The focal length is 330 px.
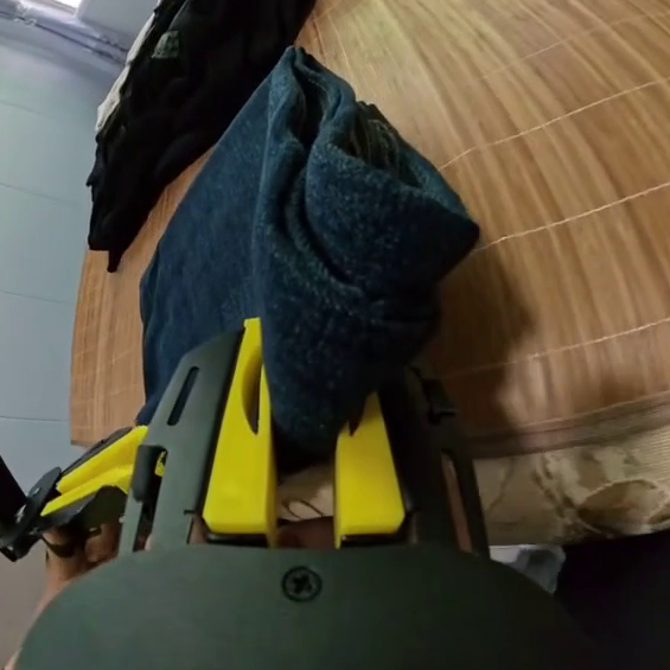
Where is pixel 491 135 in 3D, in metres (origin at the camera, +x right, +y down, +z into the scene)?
(0.141, -0.173, 0.246)

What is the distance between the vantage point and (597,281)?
186 millimetres

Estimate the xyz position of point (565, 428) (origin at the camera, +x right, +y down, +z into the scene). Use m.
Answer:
(0.153, 0.061, 0.186)

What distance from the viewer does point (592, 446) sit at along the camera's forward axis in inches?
6.85

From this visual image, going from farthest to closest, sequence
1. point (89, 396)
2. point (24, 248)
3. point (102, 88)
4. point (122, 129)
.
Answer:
point (102, 88) → point (24, 248) → point (89, 396) → point (122, 129)

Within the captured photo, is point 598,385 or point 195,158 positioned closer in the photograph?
point 598,385

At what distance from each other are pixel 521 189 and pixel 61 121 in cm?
287.0

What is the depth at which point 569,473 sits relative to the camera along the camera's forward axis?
0.181 metres

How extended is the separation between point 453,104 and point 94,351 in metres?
1.116

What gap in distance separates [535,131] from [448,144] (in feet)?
0.265

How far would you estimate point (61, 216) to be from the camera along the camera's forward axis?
1.580m

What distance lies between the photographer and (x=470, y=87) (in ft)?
0.856

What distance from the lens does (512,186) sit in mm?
231

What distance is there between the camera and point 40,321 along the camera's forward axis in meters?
1.442

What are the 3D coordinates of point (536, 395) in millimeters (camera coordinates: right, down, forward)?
(137, 40, 201)

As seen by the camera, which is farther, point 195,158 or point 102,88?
point 102,88

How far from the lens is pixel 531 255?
21.7 cm

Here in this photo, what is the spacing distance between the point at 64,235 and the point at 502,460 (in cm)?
239.7

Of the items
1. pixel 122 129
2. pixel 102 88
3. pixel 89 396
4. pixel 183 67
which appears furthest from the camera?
pixel 102 88

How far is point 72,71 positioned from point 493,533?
3.446m

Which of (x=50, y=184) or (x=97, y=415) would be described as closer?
(x=97, y=415)

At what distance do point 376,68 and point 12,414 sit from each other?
216.3cm

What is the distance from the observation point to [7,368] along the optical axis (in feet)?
4.096
